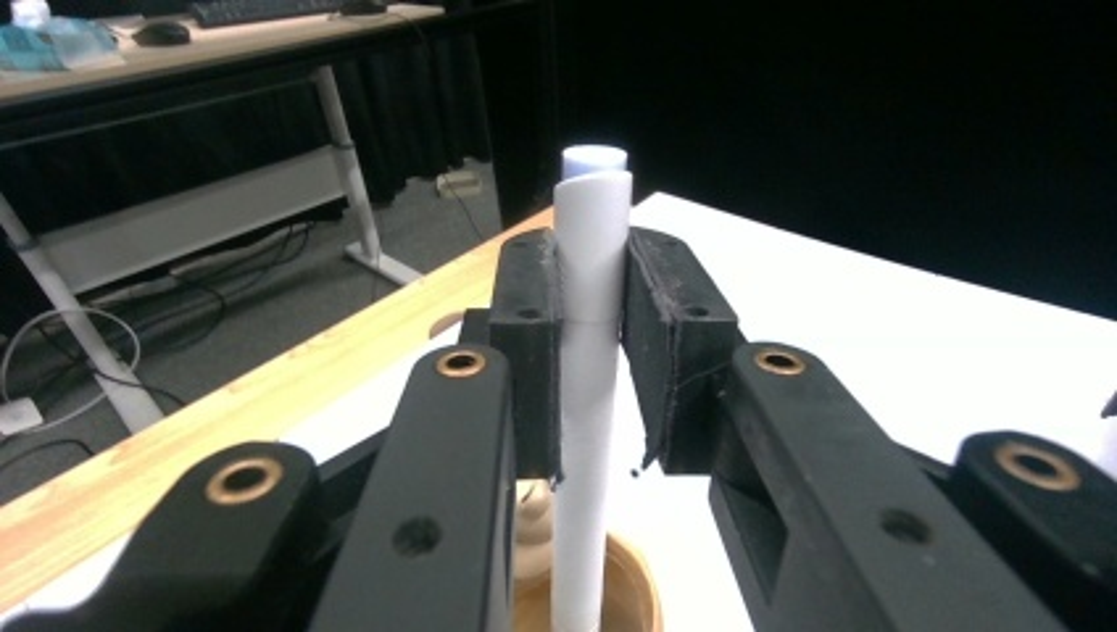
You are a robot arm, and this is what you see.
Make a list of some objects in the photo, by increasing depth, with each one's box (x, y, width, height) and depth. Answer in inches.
1. blue tissue pack: [0, 18, 121, 53]; 33.5 in
2. black computer mouse: [132, 21, 58, 26]; 40.8 in
3. white power strip: [0, 398, 42, 36]; 51.7 in
4. white power strip: [435, 169, 47, 29]; 91.9 in

